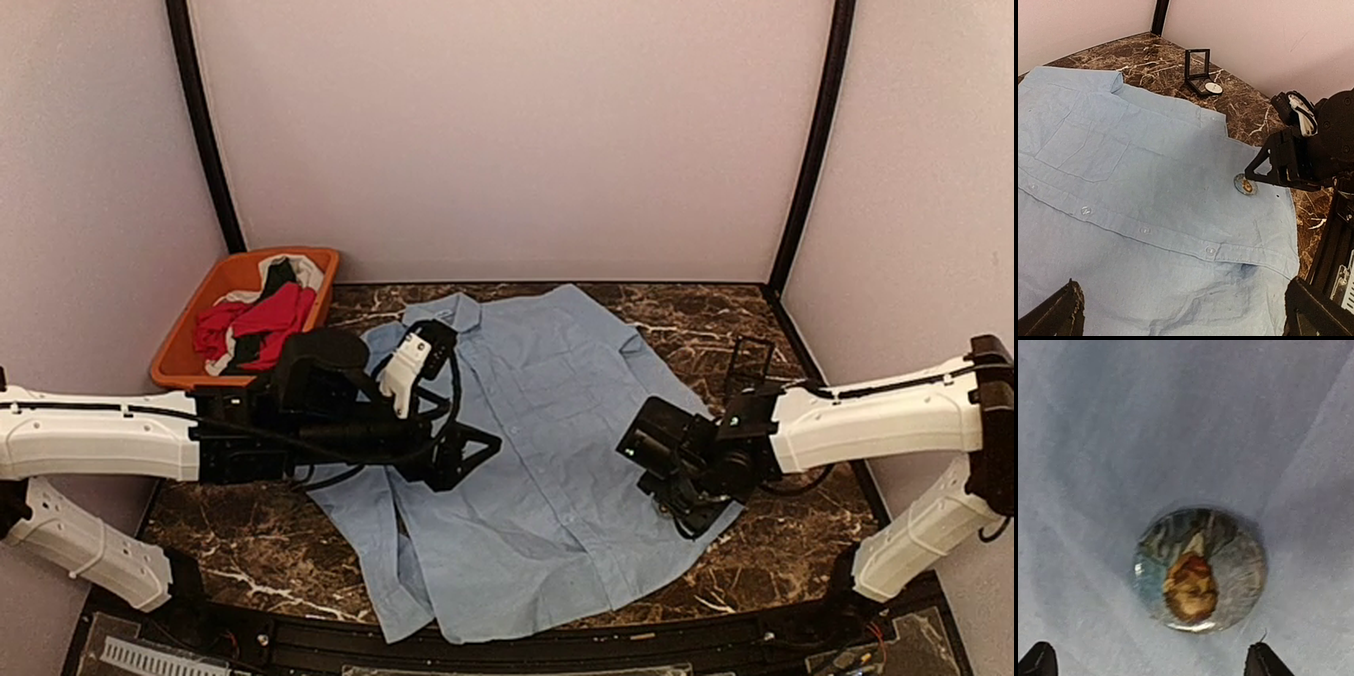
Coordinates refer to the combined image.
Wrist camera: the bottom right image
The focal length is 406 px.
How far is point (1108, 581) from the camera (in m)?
0.14
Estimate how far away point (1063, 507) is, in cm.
14.2
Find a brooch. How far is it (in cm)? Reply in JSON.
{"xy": [1199, 567], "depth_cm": 12.8}
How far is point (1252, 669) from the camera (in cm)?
8.7
